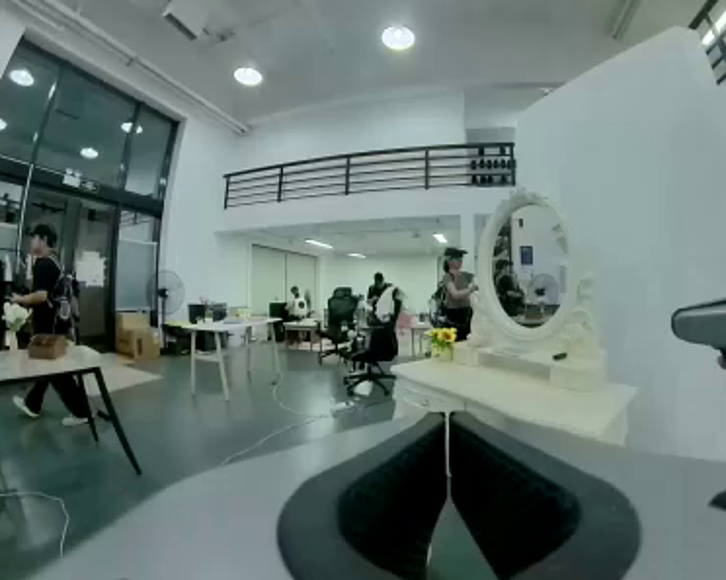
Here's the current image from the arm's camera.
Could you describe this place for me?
This is a bright, high-ceilinged room with white walls, a grey-green floor and tall dark-framed windows on the left. There are tables, office chairs and an ornate white vanity, with an upper level behind a railing. Several people are around the room, including one walking at the left, and the dark jaws of a gripper fill the bottom of the view.

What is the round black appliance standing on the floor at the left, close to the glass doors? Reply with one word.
Fan

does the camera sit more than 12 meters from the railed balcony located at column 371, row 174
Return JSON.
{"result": false}

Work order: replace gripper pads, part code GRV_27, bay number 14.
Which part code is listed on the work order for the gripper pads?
The part code listed is GRV_27.

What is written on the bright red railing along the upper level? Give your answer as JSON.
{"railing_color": "black", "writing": null, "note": "The railing is black, not red, and no writing is visible on it."}

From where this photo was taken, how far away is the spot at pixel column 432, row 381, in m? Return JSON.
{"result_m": 1.15}

